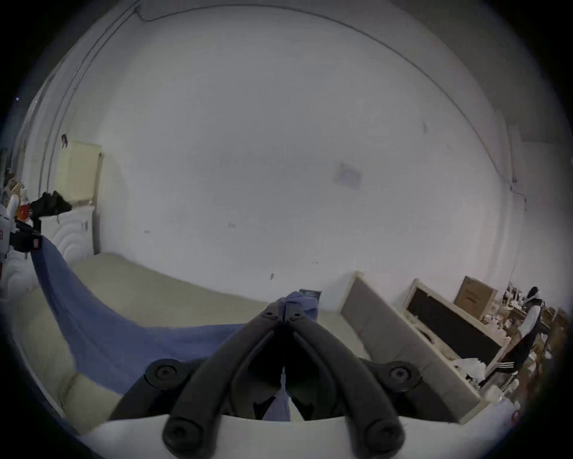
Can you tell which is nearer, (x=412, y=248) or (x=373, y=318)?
(x=373, y=318)

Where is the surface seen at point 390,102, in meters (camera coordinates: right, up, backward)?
(0.879, 1.075, -0.993)

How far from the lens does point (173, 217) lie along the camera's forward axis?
38.80 inches

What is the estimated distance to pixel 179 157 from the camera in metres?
0.919

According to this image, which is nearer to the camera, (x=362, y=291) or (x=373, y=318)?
(x=373, y=318)

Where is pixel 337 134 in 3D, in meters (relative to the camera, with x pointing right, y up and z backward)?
(0.351, 0.655, -1.015)

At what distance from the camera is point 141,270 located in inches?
36.59

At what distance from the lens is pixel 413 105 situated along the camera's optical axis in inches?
39.74

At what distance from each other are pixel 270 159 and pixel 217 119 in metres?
0.469

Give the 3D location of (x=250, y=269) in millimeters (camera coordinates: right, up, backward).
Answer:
(-247, -270, -1116)

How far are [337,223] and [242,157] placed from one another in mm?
765

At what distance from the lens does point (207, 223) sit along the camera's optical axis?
1025mm

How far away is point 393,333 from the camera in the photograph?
2.083 ft

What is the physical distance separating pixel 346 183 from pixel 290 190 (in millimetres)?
397

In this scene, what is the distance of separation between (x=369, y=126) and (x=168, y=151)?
1.451 meters

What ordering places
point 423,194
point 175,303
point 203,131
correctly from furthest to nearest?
point 423,194, point 203,131, point 175,303

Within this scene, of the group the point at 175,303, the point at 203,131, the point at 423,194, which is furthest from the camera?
the point at 423,194

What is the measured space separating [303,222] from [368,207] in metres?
0.508

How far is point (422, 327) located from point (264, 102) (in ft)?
8.145

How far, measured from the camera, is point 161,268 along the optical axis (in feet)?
3.367

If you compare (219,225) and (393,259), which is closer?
(219,225)

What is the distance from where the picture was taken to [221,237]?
1053mm

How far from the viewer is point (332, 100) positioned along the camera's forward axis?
3.154 ft
